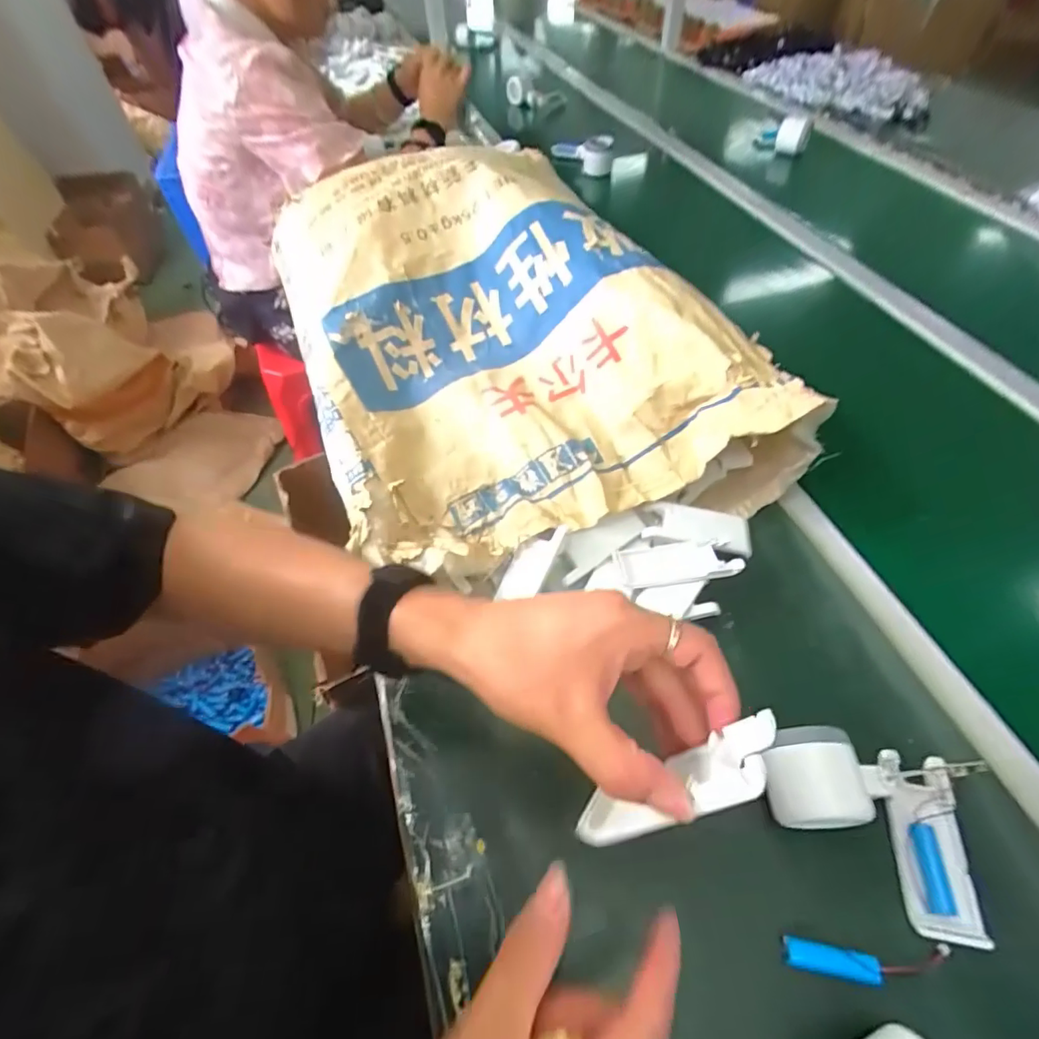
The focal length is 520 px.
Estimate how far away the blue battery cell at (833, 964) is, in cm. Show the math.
Edges: (783, 949), (884, 974)
Physical size ≈ 6.2 cm
Apparent size = √((884 − 783)² + (974 − 949)²) = 104 px
Distance from the camera = focal length × physical size / apparent size = 520 × 6.2 / 104 = 31.0 cm
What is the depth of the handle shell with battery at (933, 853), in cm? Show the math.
Edges: (930, 756), (977, 950)
Physical size ≈ 12.8 cm
Apparent size = √((977 − 930)² + (950 − 756)²) = 200 px
Distance from the camera = focal length × physical size / apparent size = 520 × 12.8 / 200 = 33.3 cm
